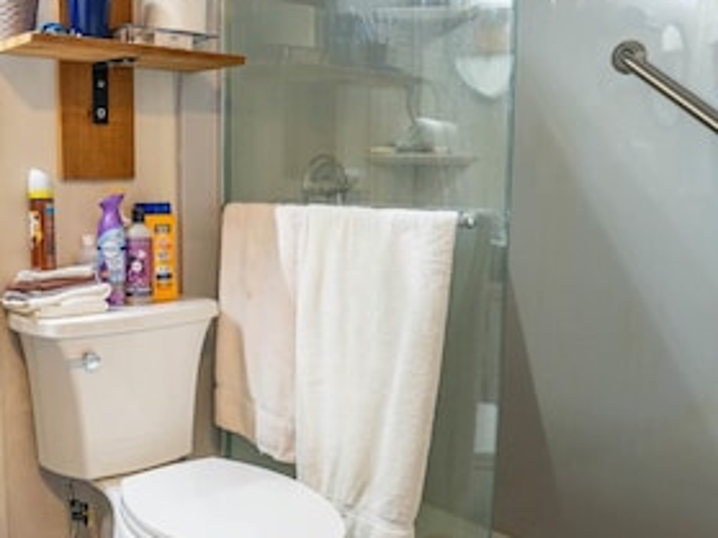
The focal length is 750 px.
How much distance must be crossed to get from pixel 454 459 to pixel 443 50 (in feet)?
2.45

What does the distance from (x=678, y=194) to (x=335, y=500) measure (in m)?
1.17

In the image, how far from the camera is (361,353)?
1.43 meters

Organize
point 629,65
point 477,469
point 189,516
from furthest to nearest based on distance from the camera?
point 629,65 → point 477,469 → point 189,516

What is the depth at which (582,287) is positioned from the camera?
2.21 metres

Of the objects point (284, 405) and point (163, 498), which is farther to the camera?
point (284, 405)

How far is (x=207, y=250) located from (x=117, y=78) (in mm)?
455

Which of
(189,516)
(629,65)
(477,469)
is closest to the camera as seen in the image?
(189,516)

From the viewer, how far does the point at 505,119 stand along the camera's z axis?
1.33 metres

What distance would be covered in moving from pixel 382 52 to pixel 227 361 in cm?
73

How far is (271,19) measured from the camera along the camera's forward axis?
67.0 inches

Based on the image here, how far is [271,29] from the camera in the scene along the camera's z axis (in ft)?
5.58

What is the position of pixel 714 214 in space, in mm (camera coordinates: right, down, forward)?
(799, -124, 2017)

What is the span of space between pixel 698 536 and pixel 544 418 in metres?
0.44

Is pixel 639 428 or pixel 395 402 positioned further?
pixel 639 428

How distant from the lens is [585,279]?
220cm

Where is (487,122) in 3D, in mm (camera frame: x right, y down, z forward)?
(200, -246, 1360)

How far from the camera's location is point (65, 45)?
1.33m

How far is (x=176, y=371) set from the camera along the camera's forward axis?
1524mm

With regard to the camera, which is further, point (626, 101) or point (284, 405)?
point (626, 101)

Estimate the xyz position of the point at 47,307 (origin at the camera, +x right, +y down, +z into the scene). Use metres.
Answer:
(-0.60, 0.07, 1.36)

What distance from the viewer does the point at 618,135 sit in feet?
7.02

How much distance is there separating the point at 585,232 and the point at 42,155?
1.43m
